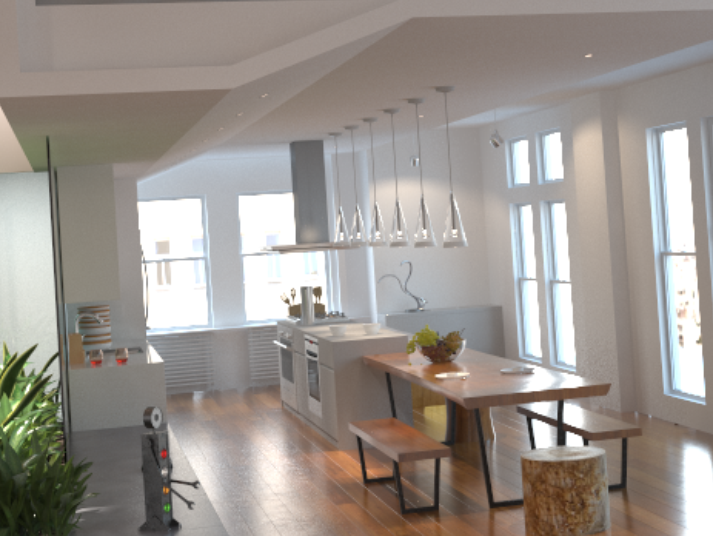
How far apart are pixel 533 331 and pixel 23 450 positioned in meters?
8.03

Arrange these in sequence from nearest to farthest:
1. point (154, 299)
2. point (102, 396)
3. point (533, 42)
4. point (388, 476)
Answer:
point (533, 42)
point (388, 476)
point (102, 396)
point (154, 299)

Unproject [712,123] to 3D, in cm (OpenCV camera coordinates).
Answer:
(259, -105, 980)

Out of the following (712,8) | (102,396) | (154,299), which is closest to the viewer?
(712,8)

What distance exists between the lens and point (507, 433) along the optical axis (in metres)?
10.8

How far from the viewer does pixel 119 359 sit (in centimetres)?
1015

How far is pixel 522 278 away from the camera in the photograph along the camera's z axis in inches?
563

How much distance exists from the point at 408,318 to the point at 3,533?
879 centimetres

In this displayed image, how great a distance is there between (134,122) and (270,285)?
8940 mm

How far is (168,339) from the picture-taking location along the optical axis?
49.6ft

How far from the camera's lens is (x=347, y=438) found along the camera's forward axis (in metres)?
10.6

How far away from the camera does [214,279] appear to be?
15209 mm

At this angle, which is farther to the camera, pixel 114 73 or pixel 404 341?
pixel 404 341

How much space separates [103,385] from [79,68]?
16.4ft

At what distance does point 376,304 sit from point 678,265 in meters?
5.00

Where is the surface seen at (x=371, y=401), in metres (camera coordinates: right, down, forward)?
(0.12, 1.02, 10.59)

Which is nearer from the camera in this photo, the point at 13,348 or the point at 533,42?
the point at 533,42

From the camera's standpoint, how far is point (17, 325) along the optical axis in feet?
34.4

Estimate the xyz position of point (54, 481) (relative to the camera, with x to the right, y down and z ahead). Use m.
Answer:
(-1.34, 0.94, 6.21)

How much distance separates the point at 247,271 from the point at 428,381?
6.99m

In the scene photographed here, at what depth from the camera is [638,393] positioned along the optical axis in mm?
11384

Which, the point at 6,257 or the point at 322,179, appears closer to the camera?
the point at 6,257

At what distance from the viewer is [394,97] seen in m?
8.89
